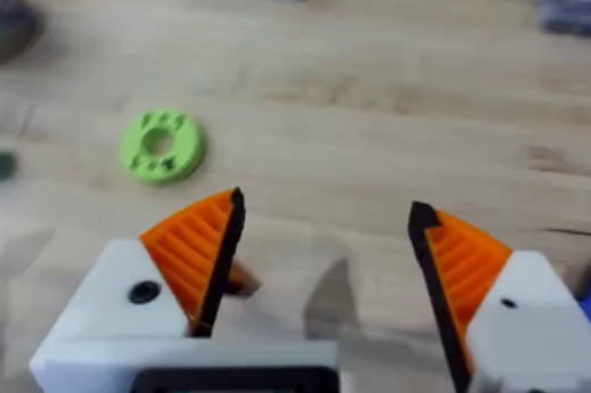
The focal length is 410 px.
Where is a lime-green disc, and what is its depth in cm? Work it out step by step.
Pixel: (161, 144)
Edges: (121, 146), (203, 146)
Size in pixels = 203 − 121 = 82 px
True size ≈ 8.9 cm
Depth = focal length × true size ÷ size in pixels = 410 × 8.9 ÷ 82 = 44.5 cm
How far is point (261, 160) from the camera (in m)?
0.441
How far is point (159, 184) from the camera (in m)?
0.442
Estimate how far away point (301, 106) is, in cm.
45.9
